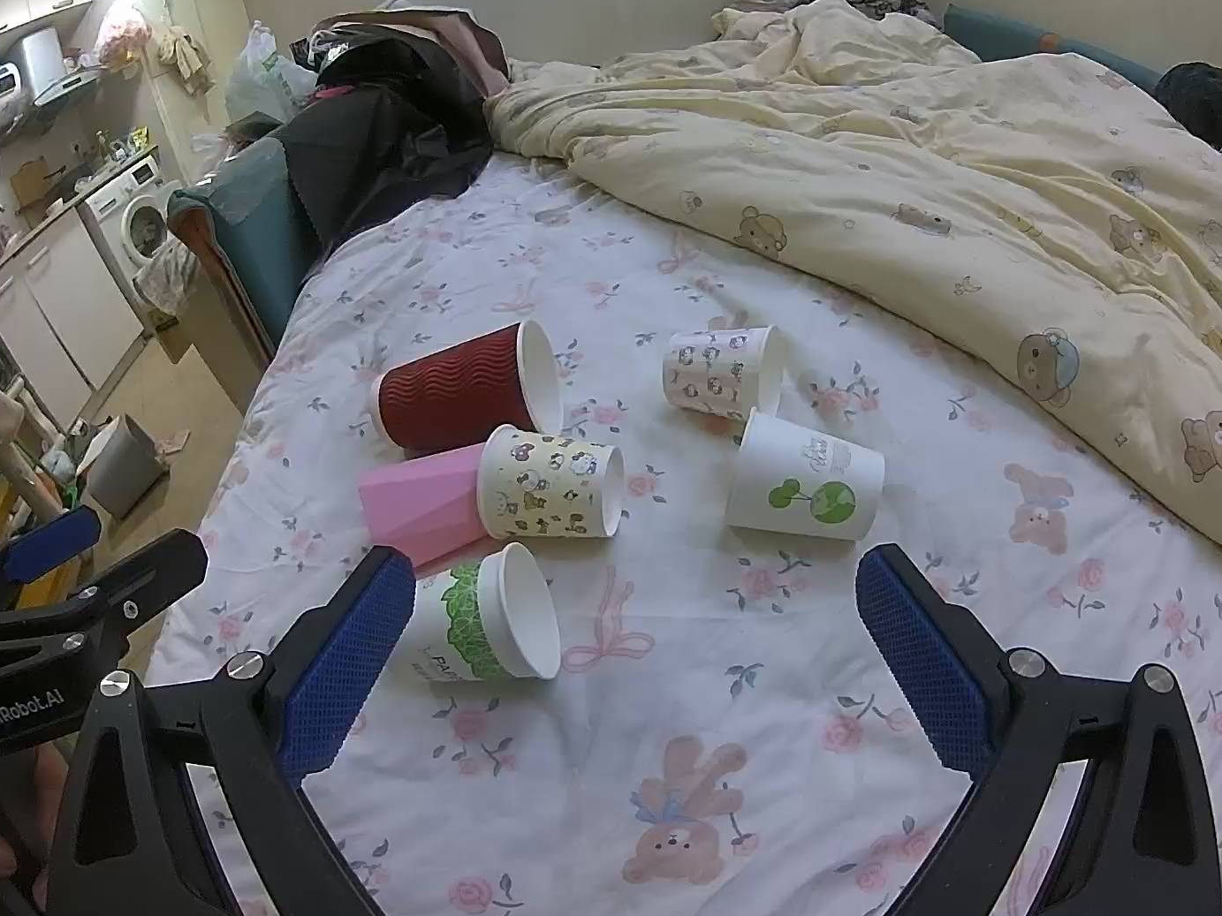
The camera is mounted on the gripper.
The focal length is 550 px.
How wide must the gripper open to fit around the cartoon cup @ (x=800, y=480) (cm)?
About 5.6cm, judging by the image.
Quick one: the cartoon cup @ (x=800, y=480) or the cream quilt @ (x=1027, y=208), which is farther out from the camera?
Probably the cream quilt.
